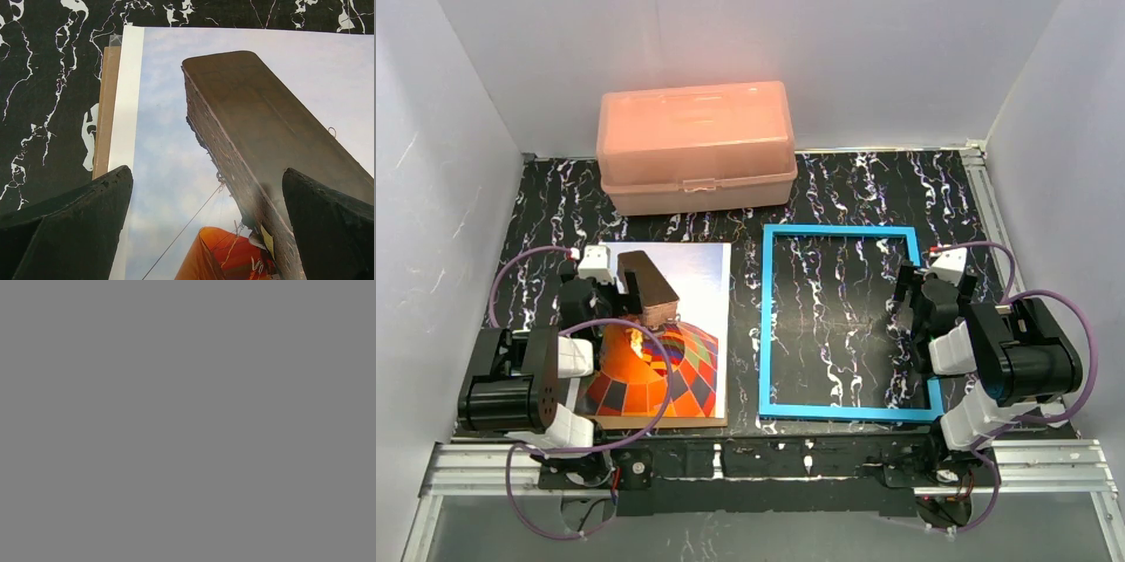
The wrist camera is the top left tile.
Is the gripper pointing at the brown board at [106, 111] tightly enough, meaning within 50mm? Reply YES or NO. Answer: NO
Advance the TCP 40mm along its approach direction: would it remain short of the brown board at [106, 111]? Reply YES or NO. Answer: YES
